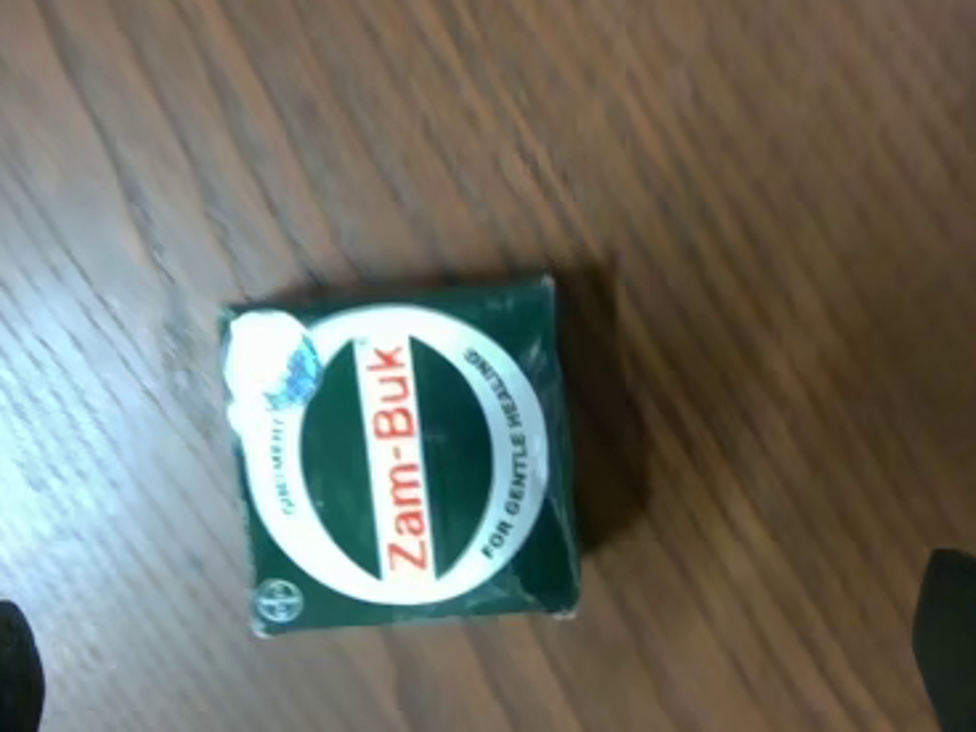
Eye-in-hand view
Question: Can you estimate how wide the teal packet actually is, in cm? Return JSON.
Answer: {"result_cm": 6}

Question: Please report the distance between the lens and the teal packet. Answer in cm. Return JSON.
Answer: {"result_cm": 15}

